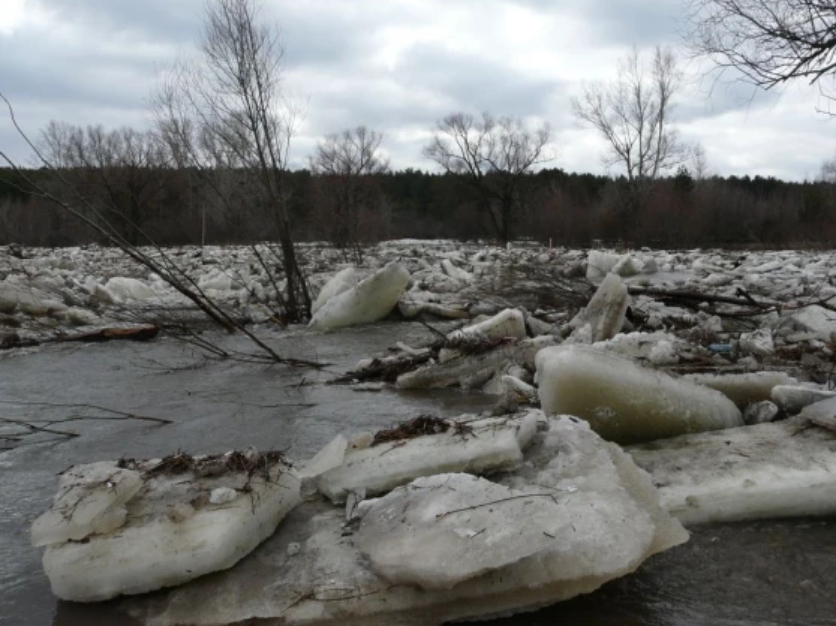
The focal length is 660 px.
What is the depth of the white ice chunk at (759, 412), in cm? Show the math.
Edges: (743, 414), (778, 409)
True size ≈ 17.3 cm
Apparent size = sqrt((778 - 743)^2 + (414 - 409)^2) = 35 px
Depth = focal length * true size / apparent size = 660 * 17.3 / 35 = 326.2 cm
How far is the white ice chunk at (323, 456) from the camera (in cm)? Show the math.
Edges: (301, 478), (348, 439)
True size ≈ 23.6 cm
Apparent size = sqrt((348 - 301)^2 + (478 - 439)^2) = 61 px
Depth = focal length * true size / apparent size = 660 * 23.6 / 61 = 255.3 cm
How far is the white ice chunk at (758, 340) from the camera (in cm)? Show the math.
Edges: (738, 342), (773, 342)
True size ≈ 24.7 cm
Apparent size = 773 - 738 = 35 px
Depth = focal length * true size / apparent size = 660 * 24.7 / 35 = 465.8 cm
